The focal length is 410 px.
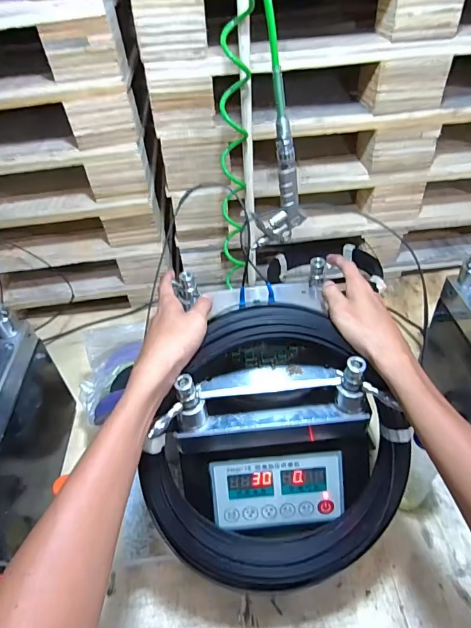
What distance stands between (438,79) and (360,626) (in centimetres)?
91.0

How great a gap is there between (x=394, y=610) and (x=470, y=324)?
376mm

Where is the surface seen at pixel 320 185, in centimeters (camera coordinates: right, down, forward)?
(19.1, -28.9, 91.2)

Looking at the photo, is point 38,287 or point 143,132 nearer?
point 143,132

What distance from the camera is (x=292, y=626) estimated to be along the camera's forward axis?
1.641 ft

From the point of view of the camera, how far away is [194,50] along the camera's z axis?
0.722 meters

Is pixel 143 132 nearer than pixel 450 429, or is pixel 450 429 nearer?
pixel 450 429

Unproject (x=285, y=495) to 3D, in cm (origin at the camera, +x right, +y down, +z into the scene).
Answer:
(5.9, 21.3, 47.6)

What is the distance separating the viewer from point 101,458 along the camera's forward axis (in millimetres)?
319

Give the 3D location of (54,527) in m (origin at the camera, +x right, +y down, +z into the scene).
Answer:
(-0.126, 0.149, 0.283)

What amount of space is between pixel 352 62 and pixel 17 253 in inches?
33.57

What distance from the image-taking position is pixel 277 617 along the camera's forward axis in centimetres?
50.7

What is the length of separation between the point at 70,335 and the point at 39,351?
0.237 meters

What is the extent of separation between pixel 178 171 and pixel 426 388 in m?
0.682

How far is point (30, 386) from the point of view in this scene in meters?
0.654

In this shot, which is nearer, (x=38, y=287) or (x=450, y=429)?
(x=450, y=429)

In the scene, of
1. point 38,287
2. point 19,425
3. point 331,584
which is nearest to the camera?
point 331,584

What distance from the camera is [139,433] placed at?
35.3 centimetres

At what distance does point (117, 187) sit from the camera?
2.915ft

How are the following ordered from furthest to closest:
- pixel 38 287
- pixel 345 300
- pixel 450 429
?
1. pixel 38 287
2. pixel 345 300
3. pixel 450 429

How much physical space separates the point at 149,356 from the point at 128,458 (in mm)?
94

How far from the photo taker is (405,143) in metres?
0.854

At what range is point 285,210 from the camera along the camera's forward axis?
594mm
